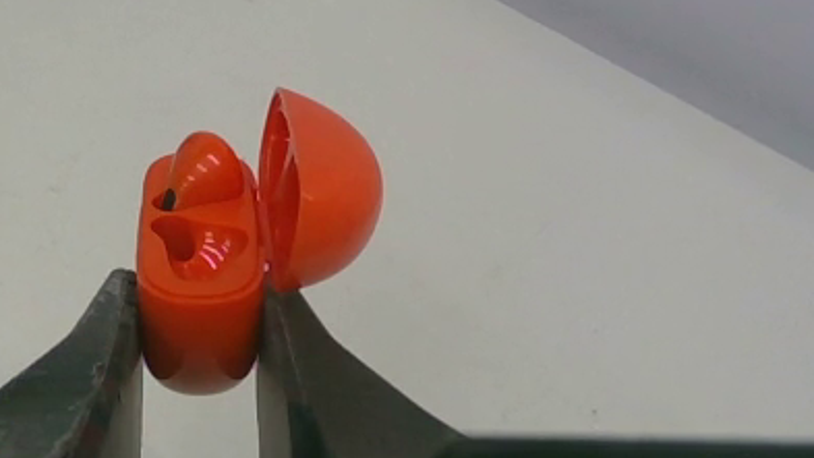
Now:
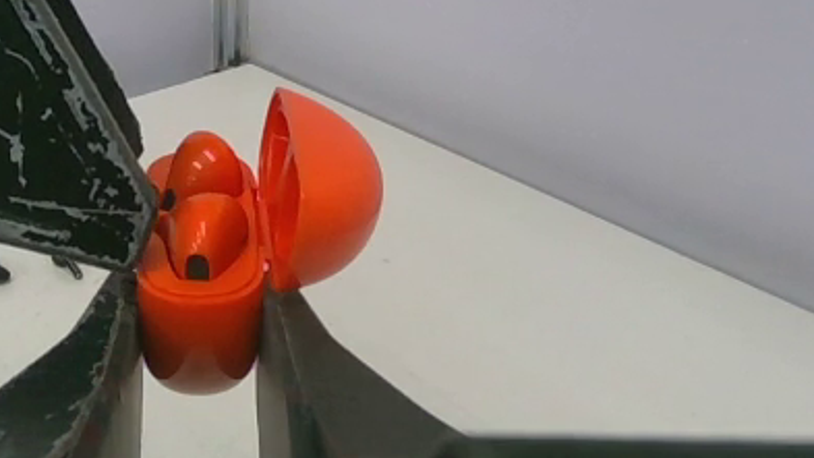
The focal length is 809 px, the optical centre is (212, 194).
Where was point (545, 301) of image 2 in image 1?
[405, 49]
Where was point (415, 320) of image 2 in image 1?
[275, 55]
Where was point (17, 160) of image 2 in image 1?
moved
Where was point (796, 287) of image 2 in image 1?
[630, 58]
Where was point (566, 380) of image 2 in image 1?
[420, 119]
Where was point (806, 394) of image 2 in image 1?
[631, 145]
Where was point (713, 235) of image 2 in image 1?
[565, 5]
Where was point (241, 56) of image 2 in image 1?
out of view
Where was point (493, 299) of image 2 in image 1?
[355, 43]
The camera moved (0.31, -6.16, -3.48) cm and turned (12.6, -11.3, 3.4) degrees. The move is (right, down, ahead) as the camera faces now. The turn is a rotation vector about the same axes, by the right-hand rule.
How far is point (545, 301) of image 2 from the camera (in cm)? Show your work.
In image 1: (405, 49)
Lens distortion: small
Without the rotation = (405, 49) rotated by (-12.6, 11.3, -3.4) degrees = (576, 209)
Disparity in y = 209 - 301 = -92 px
Pixels from centre = 209 - 194 = 15 px
Depth = (focal length * move down - pixels from centre * move ahead) / disparity = (809 * (-6.16) - 15 * (-3.48)) / (-92) = (-4983.44 - (-52.2)) / (-92) = -4931.24 / (-92) = 53.6 cm
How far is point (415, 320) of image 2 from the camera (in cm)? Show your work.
In image 1: (275, 55)
Lens distortion: small
Without the rotation = (275, 55) rotated by (-12.6, 11.3, -3.4) degrees = (435, 225)
Disparity in y = 225 - 320 = -95 px
Pixels from centre = 225 - 194 = 31 px
Depth = (focal length * move down - pixels from centre * move ahead) / disparity = (809 * (-6.16) - 31 * (-3.48)) / (-95) = (-4983.44 - (-107.88)) / (-95) = -4875.56 / (-95) = 51.3 cm
